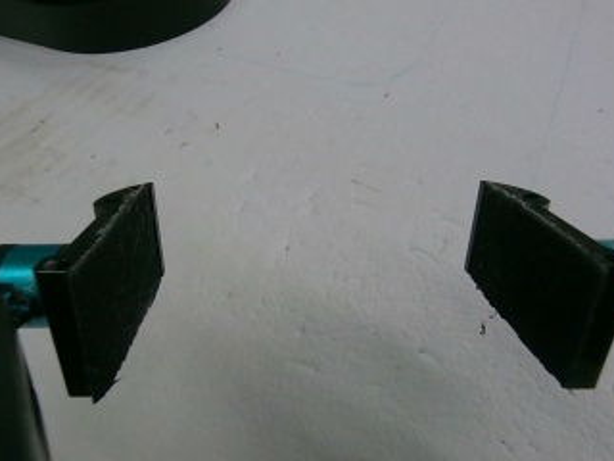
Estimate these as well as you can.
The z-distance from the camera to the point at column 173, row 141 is 19.7cm.
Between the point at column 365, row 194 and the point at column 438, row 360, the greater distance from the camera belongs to the point at column 365, row 194.
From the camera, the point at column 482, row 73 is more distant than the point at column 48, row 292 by 15.6cm.
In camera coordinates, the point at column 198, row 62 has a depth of 24.2cm.
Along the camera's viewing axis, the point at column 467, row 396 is 12.1cm out.
